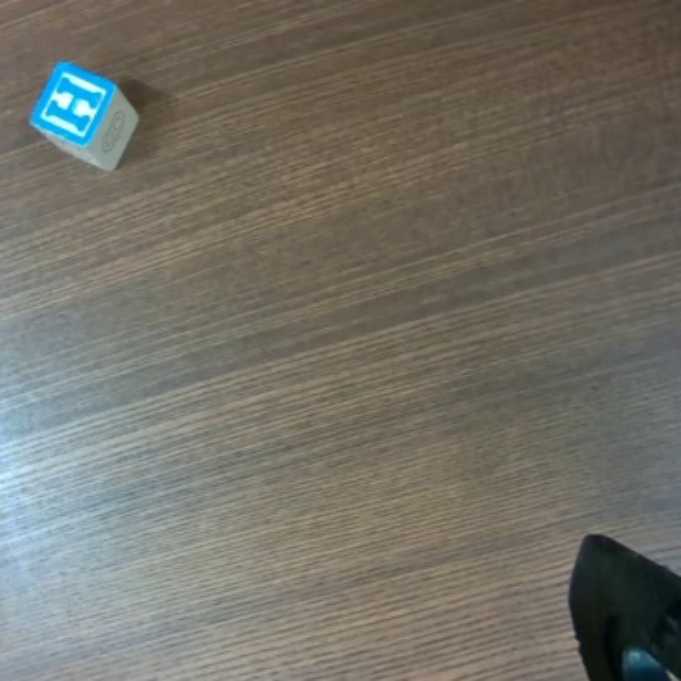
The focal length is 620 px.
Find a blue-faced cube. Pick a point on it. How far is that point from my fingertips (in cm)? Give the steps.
Where the fingertips would meet: pixel (274, 564), depth ~ 9.5 cm
Blue-faced cube: pixel (86, 120), depth ~ 25.9 cm
Forward = object depth - fingertip depth = 25.9 - 9.5 = 16.4 cm
Right of the fingertips ~ -8.0 cm
Down from the fingertips ~ -12.7 cm
Total distance = sqrt(forward**2 + right**2 + down**2) = sqrt(16.4**2 + (-8.0)**2 + (-12.7)**2) = 22.2 cm
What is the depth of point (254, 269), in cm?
27.5
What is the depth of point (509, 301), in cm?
26.0
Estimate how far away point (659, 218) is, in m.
0.257
